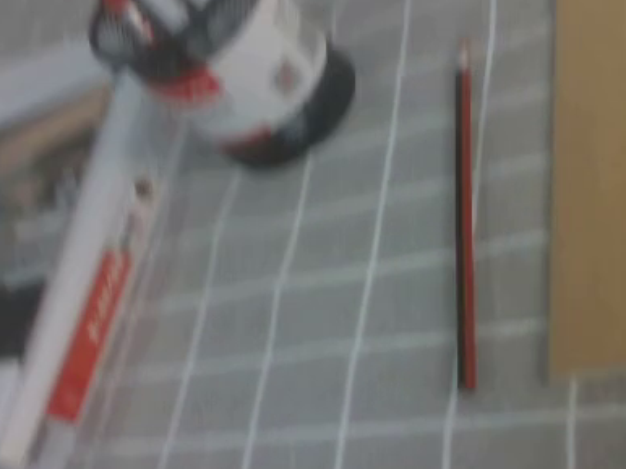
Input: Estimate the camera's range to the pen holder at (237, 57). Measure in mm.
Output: 451 mm
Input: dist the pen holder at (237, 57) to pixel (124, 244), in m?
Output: 0.132 m
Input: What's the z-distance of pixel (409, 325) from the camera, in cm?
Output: 39.6 cm
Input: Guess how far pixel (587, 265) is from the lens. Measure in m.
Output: 0.355 m
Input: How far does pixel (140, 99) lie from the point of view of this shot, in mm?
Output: 561 mm
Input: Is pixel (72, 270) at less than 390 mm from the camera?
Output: nope
